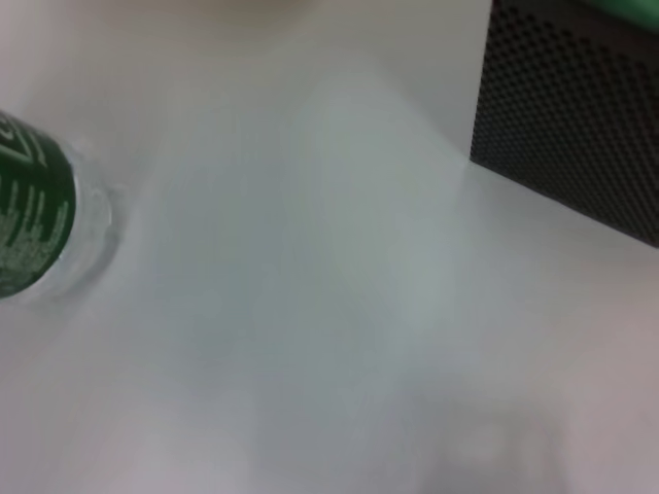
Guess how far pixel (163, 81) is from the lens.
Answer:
about 22.7 centimeters
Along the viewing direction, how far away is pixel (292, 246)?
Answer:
about 20.9 centimeters
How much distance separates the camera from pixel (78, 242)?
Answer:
about 20.0 centimeters
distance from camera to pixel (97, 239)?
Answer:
about 21.0 centimeters
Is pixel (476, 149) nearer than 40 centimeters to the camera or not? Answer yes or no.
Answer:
yes
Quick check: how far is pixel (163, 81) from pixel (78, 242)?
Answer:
about 6.7 centimeters
